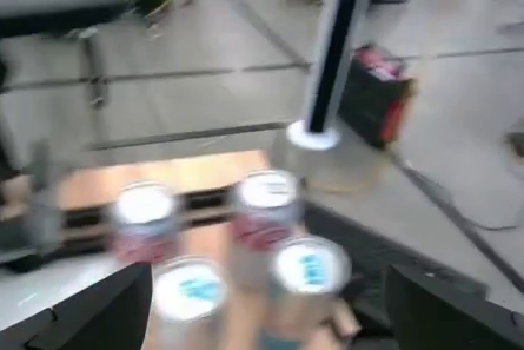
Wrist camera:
On which side of the Red Bull can near (144, 211) does the gripper appear in the picture, right or left?
1) left
2) right
2)

Work out the camera-relative left/right, up/down and forward/back move that takes the Red Bull can near (144, 211) to the spot where the silver can near (188, 284) is.
1) 4.5 cm to the left, 4.9 cm down, 6.3 cm back
2) 4.5 cm to the right, 4.9 cm down, 6.3 cm back
3) 4.5 cm to the right, 4.9 cm up, 6.3 cm back
4) 4.5 cm to the left, 4.9 cm up, 6.3 cm back
2)

